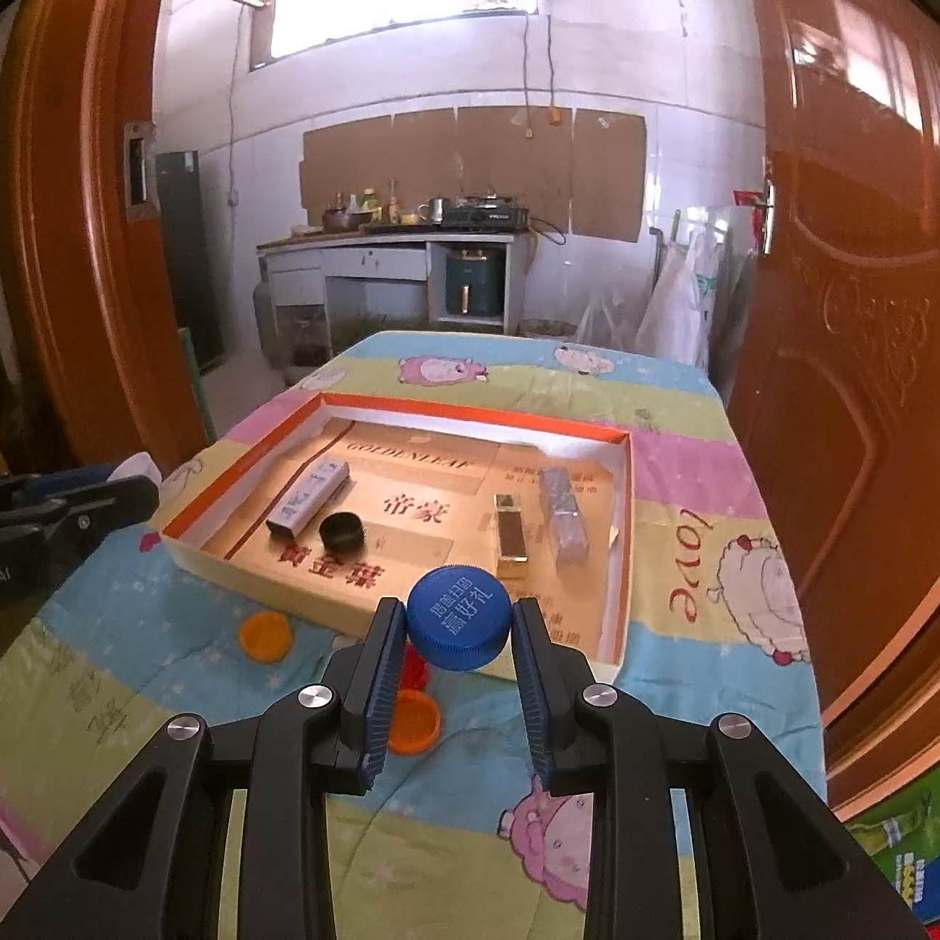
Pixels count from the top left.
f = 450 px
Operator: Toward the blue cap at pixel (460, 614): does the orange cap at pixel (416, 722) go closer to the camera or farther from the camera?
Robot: closer
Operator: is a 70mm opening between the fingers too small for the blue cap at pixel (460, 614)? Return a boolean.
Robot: false
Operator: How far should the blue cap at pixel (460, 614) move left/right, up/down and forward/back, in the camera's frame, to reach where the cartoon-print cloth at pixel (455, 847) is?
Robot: left 2mm / down 116mm / forward 29mm
